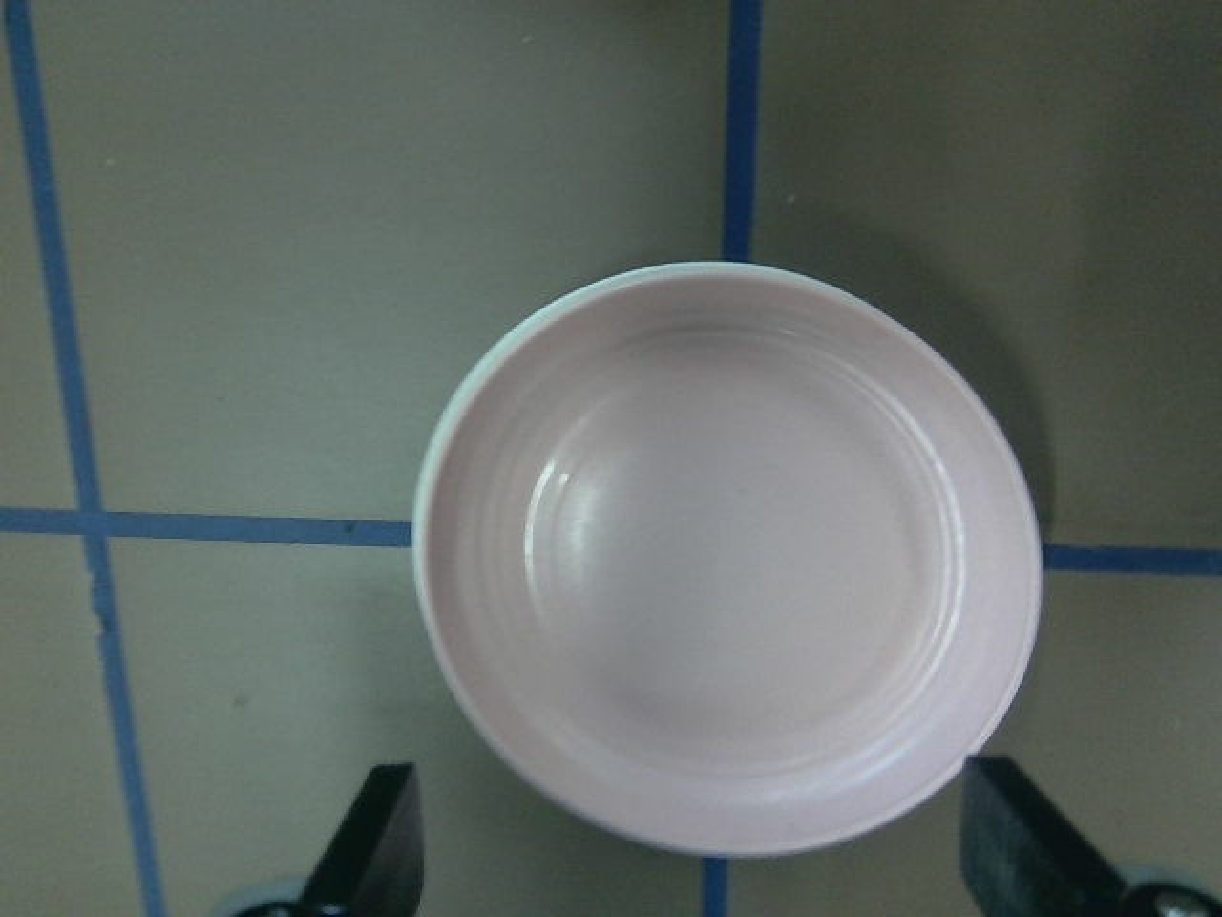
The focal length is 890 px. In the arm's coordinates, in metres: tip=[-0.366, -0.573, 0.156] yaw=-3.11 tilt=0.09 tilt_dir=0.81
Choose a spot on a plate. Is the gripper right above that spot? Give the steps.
Plate: pixel (728, 558)
Spot straight below the gripper: (683, 541)
Gap right in the picture ≈ 0.016 m
Gap up in the picture ≈ -0.007 m
Picture right, in the arm's axes = (cos(yaw), sin(yaw)) = (cos(-3.11), sin(-3.11)) = (-1.000, -0.032)
Picture up, in the arm's axes = (-sin(yaw), cos(yaw)) = (0.032, -1.000)
Move = gap right × picture right + gap up × picture up = 0.016 × (-1.000, -0.032) + (-0.007) × (0.032, -1.000) = (-0.016, 0.006) m
New position = tip + move = (-0.366, -0.573) + (-0.016, 0.006) = (-0.382, -0.567) m
Length of the move = √((-0.016)² + 0.006²) = 0.017 m
Lined up (within 0.02 m)? 0.017 < 0.02, so yes
